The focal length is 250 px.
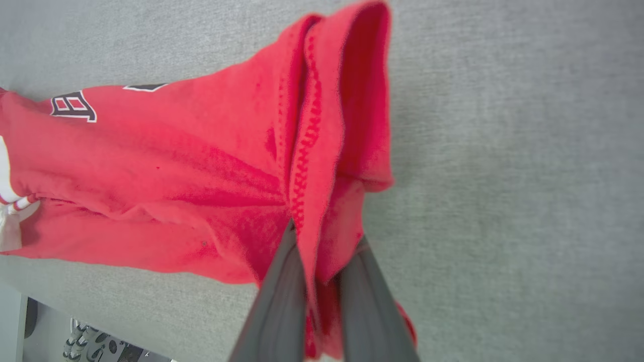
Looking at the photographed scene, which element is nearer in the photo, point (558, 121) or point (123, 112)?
point (558, 121)

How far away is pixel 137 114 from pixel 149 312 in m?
0.14

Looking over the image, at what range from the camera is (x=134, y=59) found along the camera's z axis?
178mm

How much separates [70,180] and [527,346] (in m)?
0.32

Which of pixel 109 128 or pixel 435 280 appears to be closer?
pixel 435 280

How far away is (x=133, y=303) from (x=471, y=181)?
0.772 ft

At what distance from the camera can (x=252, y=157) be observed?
0.429ft

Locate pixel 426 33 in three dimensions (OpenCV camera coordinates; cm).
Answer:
(5.2, -7.1, 11.8)

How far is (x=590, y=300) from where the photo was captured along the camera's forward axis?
3.70 inches

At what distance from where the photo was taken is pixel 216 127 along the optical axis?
0.14m

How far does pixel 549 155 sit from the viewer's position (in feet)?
0.33

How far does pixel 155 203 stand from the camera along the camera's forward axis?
15.8cm

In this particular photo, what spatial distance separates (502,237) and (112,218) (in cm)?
24.2

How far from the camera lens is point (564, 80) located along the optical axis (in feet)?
0.33

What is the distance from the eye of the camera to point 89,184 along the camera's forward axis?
0.611 ft

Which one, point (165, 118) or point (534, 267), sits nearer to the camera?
point (534, 267)

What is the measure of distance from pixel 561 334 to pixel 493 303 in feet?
0.10

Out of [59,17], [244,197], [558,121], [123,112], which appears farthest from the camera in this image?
[59,17]

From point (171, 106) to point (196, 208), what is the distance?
6.4 cm

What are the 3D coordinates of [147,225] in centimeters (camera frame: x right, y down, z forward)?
(-12.0, 3.3, 16.7)

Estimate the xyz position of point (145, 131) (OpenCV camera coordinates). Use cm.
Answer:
(-11.7, -3.1, 16.2)

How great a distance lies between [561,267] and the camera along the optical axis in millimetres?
98

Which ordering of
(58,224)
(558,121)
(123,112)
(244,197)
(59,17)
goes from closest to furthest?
(558,121), (244,197), (123,112), (58,224), (59,17)
